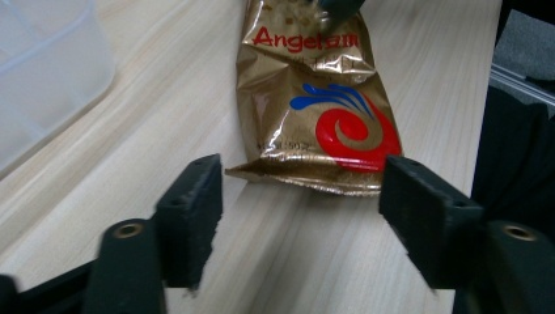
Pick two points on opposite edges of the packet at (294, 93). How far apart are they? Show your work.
Real size ≈ 8.8 cm
Endpoints: (236, 88), (389, 103)
Size in pixels = √((389 − 236)² + (103 − 88)²) = 154 px
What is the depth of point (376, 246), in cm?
14.4
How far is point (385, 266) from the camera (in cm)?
14.0
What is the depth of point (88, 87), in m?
0.149
